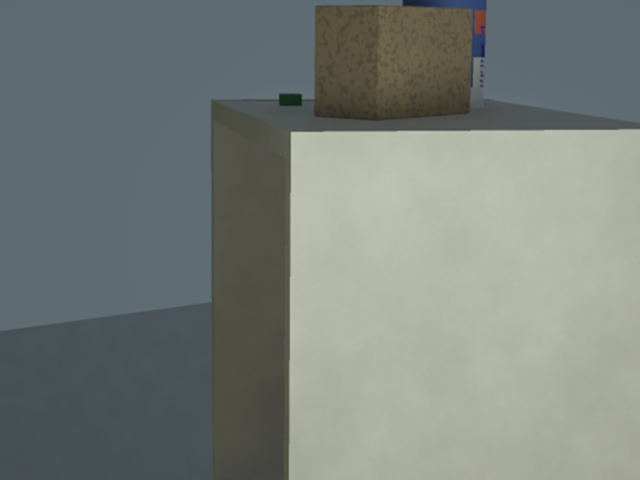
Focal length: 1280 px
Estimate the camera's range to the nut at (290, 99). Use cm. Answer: 93.9
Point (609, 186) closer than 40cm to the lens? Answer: no
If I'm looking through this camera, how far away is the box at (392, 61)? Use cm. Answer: 79.7
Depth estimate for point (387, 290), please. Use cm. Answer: 71.5
